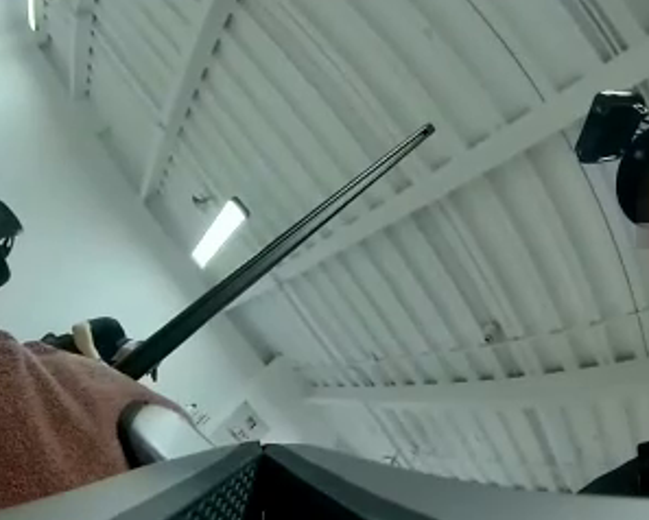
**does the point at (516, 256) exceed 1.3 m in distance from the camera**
Yep

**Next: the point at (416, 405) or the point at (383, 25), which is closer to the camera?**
The point at (383, 25)

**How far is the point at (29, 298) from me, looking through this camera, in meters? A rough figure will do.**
Approx. 2.4 m

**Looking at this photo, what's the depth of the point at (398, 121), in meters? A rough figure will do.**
Approx. 1.7 m

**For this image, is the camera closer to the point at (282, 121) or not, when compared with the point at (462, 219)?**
Nope

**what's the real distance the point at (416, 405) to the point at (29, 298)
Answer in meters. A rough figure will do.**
Approx. 3.7 m

